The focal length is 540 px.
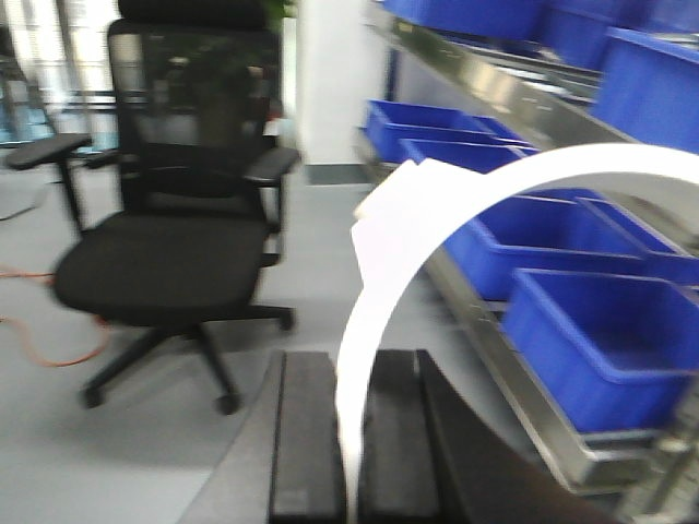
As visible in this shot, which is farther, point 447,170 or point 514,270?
point 514,270

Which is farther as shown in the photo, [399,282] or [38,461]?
[38,461]

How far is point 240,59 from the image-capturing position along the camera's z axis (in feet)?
5.269

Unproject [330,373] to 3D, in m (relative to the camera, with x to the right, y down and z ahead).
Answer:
(-0.003, 0.023, 0.097)

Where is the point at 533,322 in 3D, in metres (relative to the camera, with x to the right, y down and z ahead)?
(0.378, 0.161, 1.111)

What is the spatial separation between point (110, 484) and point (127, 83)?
1.105 m

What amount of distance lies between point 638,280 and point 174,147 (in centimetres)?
130.8

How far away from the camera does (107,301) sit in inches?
46.52

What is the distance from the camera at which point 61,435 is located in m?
1.400

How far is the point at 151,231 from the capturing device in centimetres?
144.3

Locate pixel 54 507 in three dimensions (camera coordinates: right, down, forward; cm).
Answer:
(-67.0, 59.9, 123.7)

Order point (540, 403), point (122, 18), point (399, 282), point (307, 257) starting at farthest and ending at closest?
point (307, 257) → point (122, 18) → point (540, 403) → point (399, 282)

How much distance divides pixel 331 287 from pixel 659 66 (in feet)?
4.619

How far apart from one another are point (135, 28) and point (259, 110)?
0.409 m

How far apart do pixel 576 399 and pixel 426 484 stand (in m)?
1.033

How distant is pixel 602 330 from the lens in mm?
1260

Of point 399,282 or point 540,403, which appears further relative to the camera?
point 540,403

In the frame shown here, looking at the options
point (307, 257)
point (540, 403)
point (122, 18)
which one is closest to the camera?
point (540, 403)

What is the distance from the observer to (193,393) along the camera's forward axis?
1526 mm

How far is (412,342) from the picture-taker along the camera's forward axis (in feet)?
6.252

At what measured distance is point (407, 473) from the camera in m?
0.079

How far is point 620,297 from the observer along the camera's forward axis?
1213mm

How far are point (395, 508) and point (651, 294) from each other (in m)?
1.319
